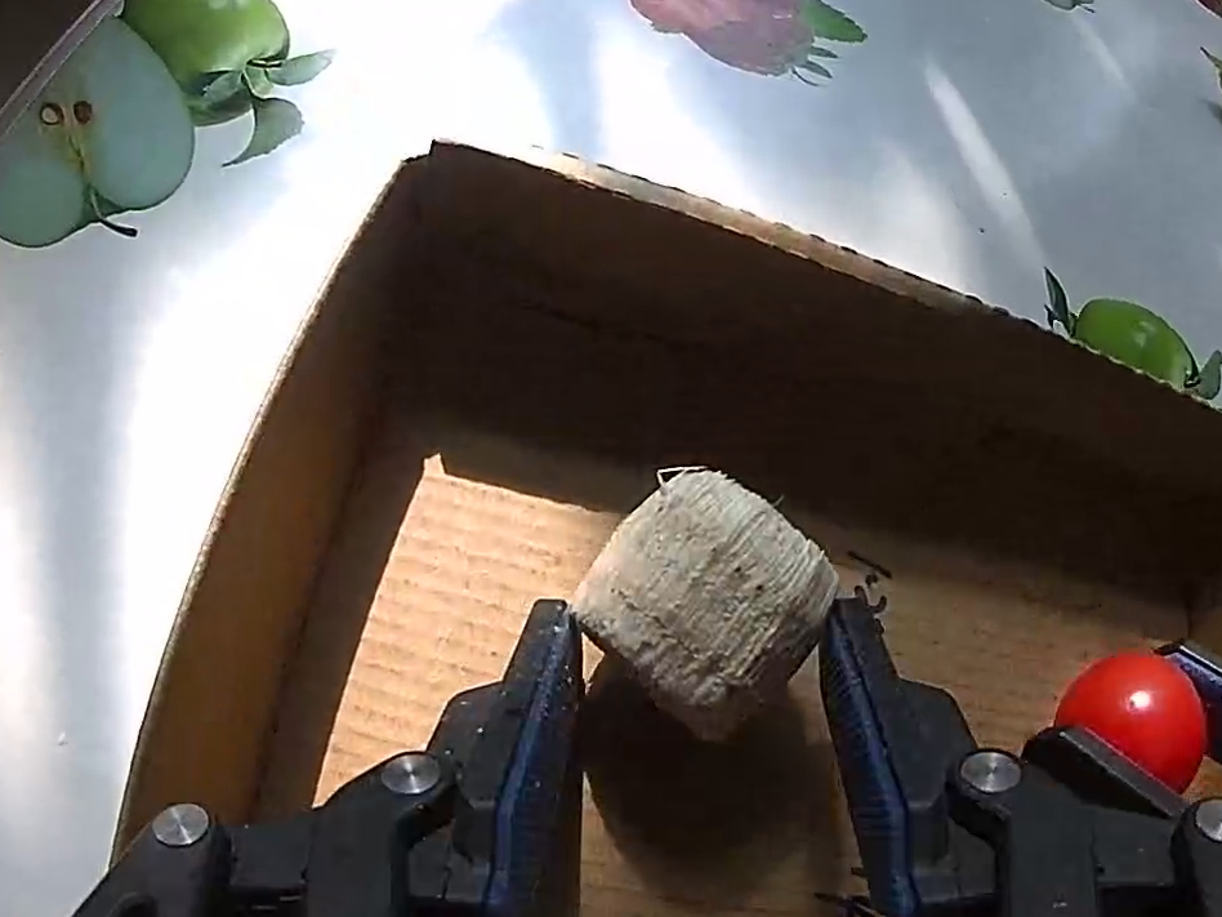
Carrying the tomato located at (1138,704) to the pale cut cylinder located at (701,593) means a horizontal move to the left in the frame.
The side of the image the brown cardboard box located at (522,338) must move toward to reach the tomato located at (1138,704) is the right.
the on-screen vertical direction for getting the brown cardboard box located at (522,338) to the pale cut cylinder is down
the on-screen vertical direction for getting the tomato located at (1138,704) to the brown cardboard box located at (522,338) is up
